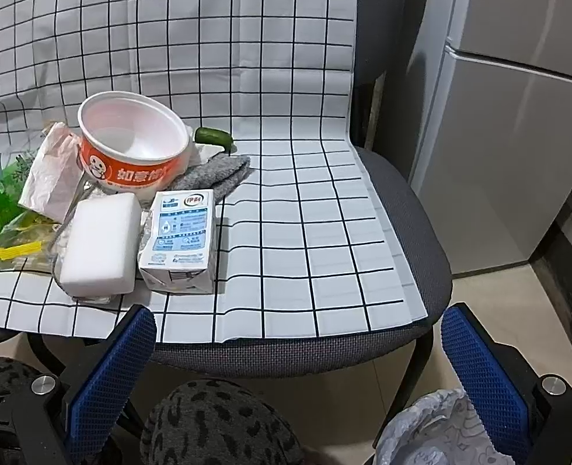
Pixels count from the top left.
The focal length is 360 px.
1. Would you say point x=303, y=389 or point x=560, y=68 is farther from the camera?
point x=303, y=389
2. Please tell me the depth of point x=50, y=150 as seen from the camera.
37.6 centimetres
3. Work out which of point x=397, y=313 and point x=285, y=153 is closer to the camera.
point x=397, y=313
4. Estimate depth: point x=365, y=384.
72.2 centimetres
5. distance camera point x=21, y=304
31.3 centimetres
